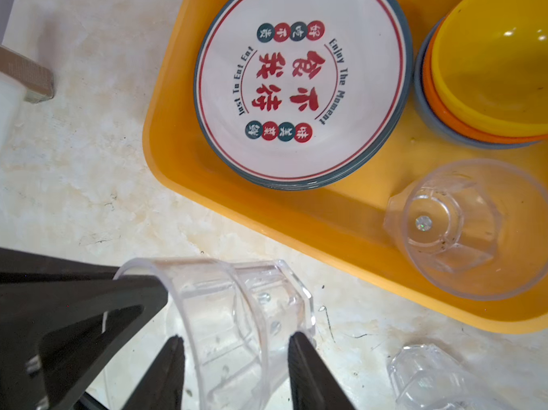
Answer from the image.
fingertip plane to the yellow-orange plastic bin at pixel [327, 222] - 175mm
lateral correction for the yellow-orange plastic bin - Right
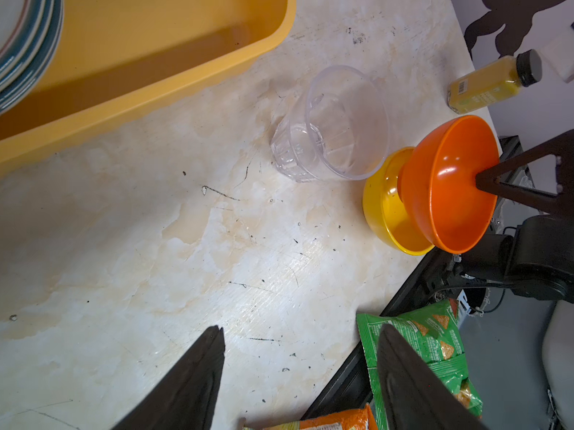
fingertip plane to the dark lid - 297mm
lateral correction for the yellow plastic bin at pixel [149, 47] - Left
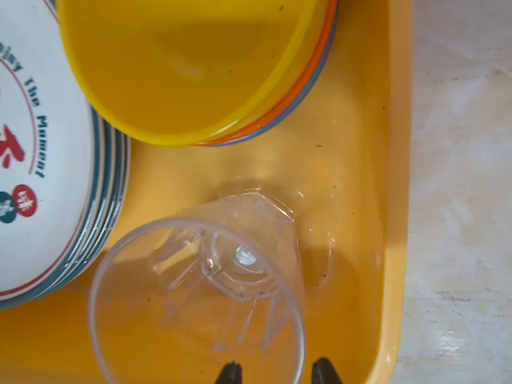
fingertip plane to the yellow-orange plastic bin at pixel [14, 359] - 70mm
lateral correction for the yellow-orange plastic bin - Left
